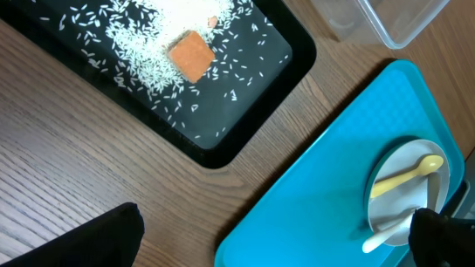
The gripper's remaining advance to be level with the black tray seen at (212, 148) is 21.4 centimeters.
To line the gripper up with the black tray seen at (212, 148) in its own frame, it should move 7.6 centimeters left and 10.8 centimeters down.
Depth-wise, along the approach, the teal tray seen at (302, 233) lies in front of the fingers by 22.7 centimeters.
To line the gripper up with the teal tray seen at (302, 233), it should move 3.8 centimeters right and 26.2 centimeters down.
